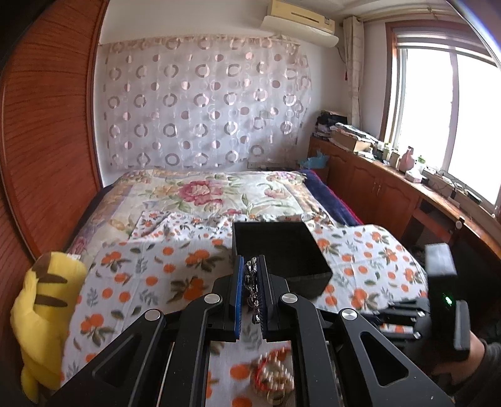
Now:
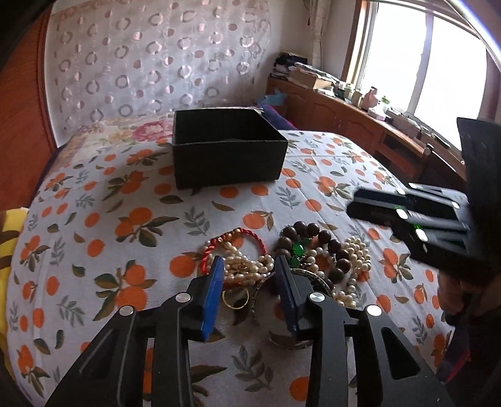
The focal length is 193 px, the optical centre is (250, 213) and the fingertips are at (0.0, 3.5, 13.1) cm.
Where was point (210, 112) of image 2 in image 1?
[266, 225]
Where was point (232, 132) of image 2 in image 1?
[284, 243]
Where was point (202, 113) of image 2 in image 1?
[258, 226]
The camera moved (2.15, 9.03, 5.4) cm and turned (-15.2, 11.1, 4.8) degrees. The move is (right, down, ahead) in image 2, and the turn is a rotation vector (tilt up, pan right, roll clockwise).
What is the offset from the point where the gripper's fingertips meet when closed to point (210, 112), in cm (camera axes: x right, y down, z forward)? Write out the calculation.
In image 1: (266, 225)
Lens distortion: too large to triangulate
Estimated depth ~ 26.3 cm
Right of the camera ~ -6.0 cm
Down from the camera ~ -15.5 cm
Offset = (right, down, depth) - fingertips = (-6.0, -15.5, 26.3) - (0.0, 3.5, 13.1) = (-6.0, -19.0, 13.2) cm
Would closing now pinch that exact spot? no
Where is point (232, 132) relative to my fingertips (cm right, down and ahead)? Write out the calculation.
In image 1: (284, 243)
Lens distortion: too large to triangulate
Estimated depth ~ 29.2 cm
Right of the camera ~ -2.9 cm
Down from the camera ~ -13.0 cm
Offset = (right, down, depth) - fingertips = (-2.9, -13.0, 29.2) - (0.0, 3.5, 13.1) = (-2.9, -16.5, 16.1) cm
Would closing now pinch that exact spot? no
